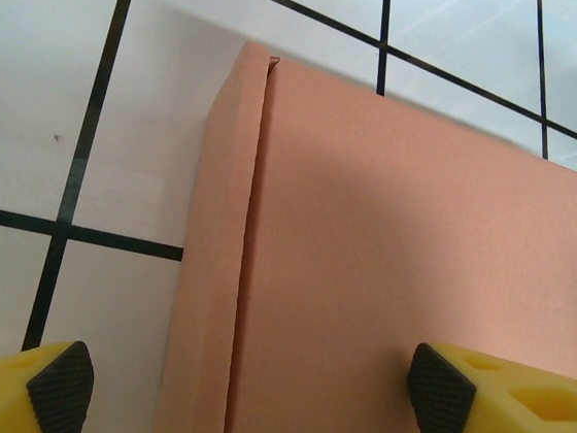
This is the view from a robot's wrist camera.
(1) image from the wrist: is it up or down to get on the box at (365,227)
Solution: up
(2) gripper to the box: go left or go right?
Solution: right
